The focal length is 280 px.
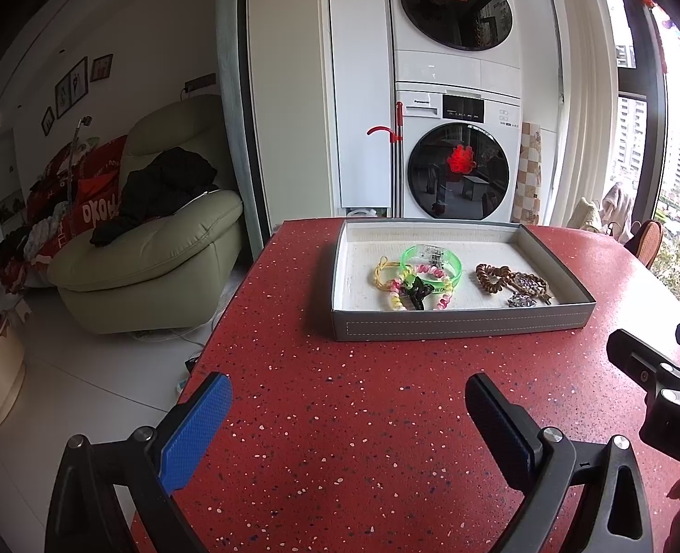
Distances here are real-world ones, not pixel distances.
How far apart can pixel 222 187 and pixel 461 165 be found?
43.67 inches

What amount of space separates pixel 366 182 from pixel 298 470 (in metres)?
1.254

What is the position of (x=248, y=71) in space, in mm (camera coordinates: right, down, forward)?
(-325, -725, 760)

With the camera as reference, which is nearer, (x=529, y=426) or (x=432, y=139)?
(x=529, y=426)

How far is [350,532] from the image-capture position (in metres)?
0.114

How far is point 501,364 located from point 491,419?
166mm

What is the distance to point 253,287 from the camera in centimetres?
34.3

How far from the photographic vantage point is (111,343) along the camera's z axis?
1013 millimetres

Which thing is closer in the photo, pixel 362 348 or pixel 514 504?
pixel 514 504

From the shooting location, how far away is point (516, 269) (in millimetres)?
328

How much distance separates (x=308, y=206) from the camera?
102.5 centimetres

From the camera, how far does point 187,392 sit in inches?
8.25

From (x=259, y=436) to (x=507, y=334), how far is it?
24.1 centimetres

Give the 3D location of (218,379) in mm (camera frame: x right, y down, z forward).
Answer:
(-46, 38, 94)

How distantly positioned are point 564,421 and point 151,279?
1063mm

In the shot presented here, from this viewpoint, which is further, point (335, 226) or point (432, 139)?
point (432, 139)

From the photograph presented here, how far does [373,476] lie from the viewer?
146 millimetres

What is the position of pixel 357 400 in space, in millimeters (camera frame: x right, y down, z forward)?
(13, 94, 198)

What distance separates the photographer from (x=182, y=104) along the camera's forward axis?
3.707ft

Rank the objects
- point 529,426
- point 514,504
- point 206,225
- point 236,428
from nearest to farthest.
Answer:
point 529,426
point 514,504
point 236,428
point 206,225

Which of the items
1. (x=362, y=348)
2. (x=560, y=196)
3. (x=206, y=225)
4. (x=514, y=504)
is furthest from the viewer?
(x=560, y=196)

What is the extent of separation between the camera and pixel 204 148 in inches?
45.34

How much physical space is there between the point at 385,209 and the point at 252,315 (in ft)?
3.784
